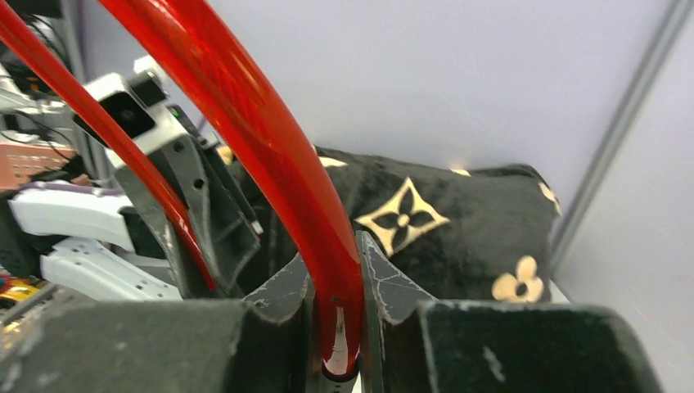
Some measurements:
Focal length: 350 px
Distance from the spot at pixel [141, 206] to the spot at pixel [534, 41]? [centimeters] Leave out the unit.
69.3
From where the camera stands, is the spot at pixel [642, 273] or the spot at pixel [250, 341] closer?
spot at pixel [250, 341]
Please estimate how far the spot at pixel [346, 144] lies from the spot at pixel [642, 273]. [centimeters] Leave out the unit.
61.7
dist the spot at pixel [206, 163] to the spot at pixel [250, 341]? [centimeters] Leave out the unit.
23.9
